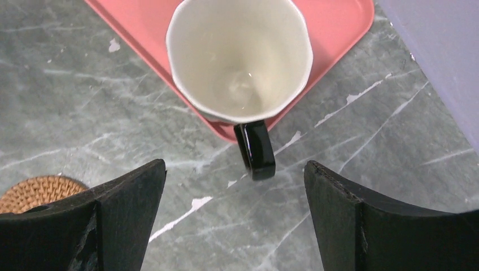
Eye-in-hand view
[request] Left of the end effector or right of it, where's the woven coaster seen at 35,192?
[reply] Left.
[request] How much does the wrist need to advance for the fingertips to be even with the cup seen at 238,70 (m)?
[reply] 0.118 meters.
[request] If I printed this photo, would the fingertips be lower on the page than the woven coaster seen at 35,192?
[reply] No.
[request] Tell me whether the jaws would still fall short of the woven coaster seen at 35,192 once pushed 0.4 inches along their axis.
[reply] Yes.
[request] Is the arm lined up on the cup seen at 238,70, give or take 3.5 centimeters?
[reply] Yes.
